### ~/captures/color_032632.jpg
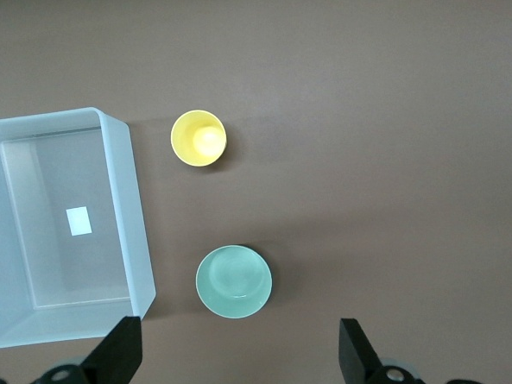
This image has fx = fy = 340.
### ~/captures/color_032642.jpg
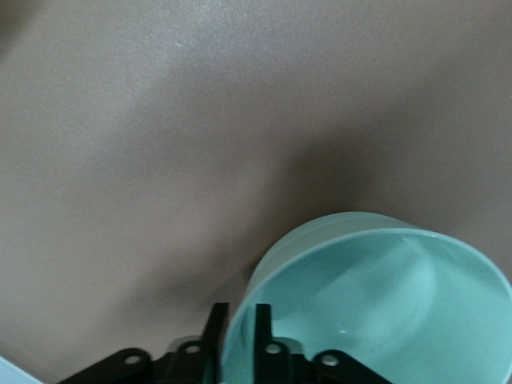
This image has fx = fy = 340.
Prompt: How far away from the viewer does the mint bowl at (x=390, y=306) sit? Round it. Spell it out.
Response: seventeen centimetres

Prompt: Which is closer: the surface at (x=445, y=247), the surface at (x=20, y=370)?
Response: the surface at (x=445, y=247)

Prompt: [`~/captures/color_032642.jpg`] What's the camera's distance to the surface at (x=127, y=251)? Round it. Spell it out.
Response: sixteen centimetres

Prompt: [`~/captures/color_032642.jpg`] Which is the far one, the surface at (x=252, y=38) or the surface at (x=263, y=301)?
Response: the surface at (x=263, y=301)

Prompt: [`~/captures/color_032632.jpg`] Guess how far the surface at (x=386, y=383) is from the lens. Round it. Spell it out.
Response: ten centimetres

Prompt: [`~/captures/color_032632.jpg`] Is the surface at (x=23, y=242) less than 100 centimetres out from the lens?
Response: yes

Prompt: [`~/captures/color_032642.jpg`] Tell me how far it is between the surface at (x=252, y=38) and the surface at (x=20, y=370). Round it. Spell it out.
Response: twenty-one centimetres

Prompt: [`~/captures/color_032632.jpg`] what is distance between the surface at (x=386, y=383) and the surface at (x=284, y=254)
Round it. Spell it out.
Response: forty-seven centimetres

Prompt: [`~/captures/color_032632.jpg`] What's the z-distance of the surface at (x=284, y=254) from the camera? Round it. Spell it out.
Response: fifty-seven centimetres

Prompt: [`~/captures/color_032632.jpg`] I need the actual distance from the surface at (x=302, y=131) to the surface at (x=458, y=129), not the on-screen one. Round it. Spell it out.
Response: twenty-five centimetres

